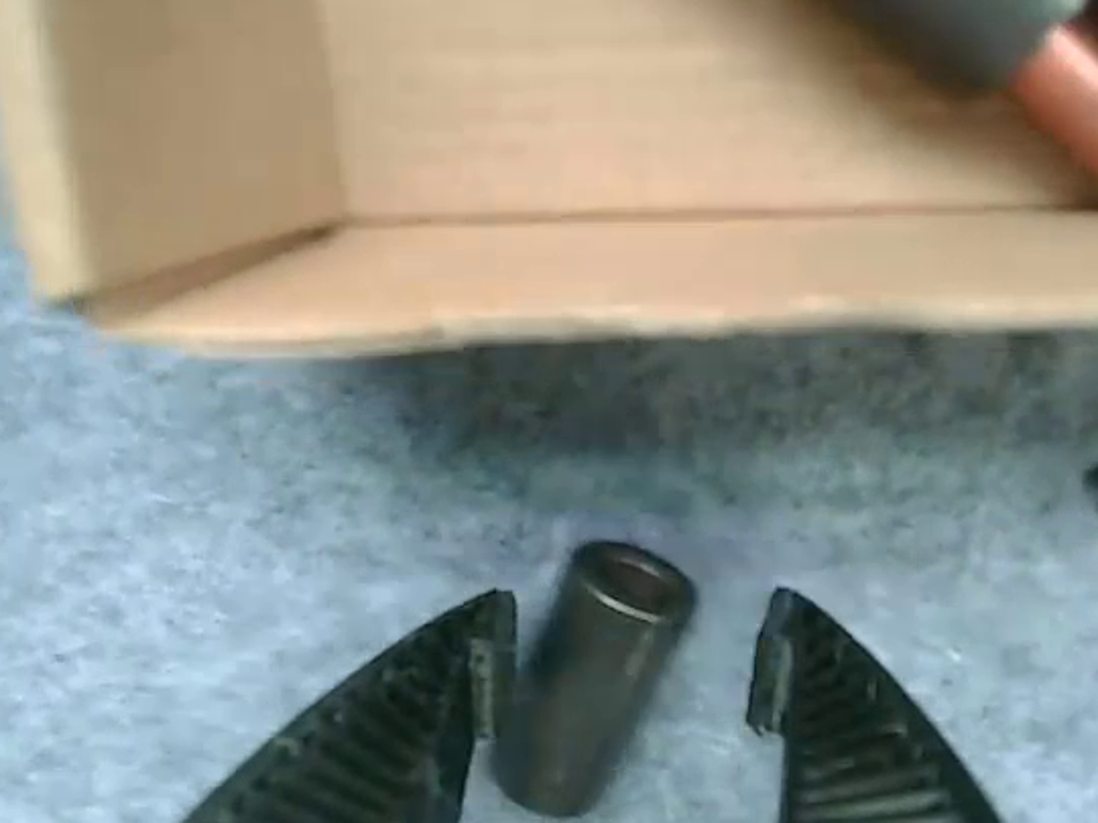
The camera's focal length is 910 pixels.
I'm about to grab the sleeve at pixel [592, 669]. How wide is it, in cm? 1.7 cm
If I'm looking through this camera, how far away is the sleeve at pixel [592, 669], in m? 0.115 m
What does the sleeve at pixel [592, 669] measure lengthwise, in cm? 3.7 cm
